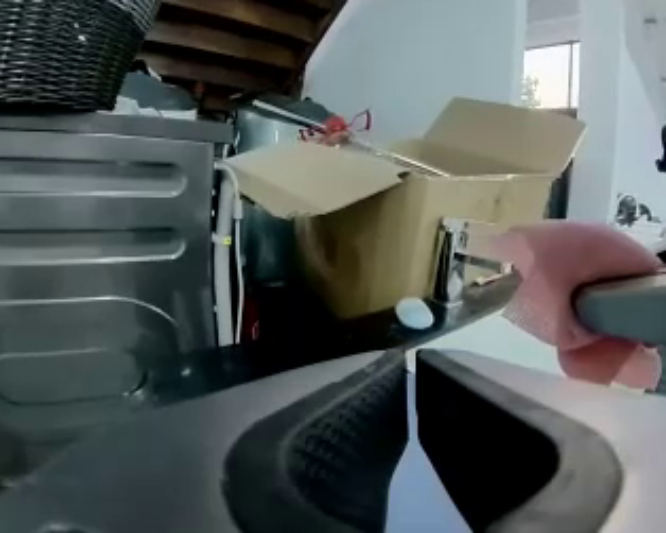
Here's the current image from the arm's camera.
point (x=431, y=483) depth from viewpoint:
258 mm
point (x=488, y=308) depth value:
588 mm
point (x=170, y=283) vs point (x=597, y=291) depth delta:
369 mm
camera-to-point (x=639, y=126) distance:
3063 mm
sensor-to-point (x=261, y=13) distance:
1570 mm
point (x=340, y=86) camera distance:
1800 mm
